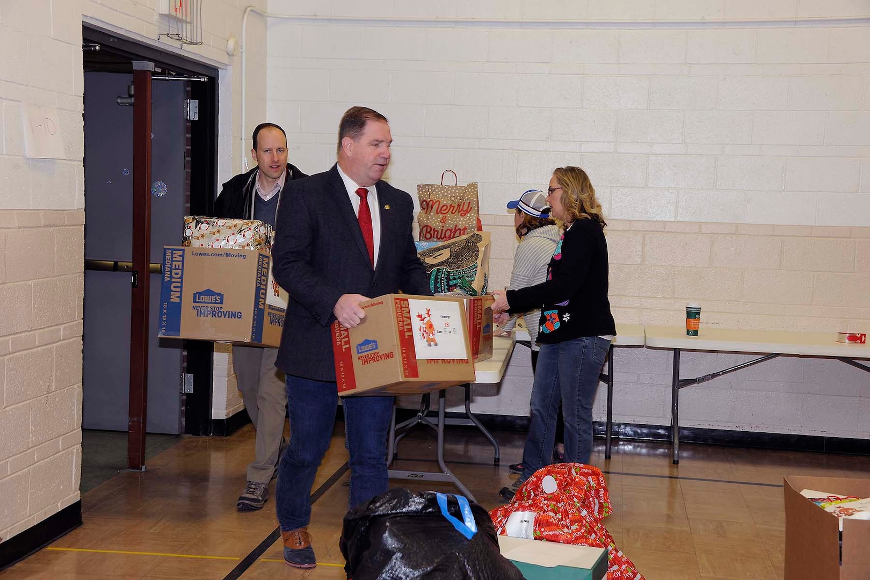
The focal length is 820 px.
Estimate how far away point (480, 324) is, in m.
3.611
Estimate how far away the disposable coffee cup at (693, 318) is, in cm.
467.6
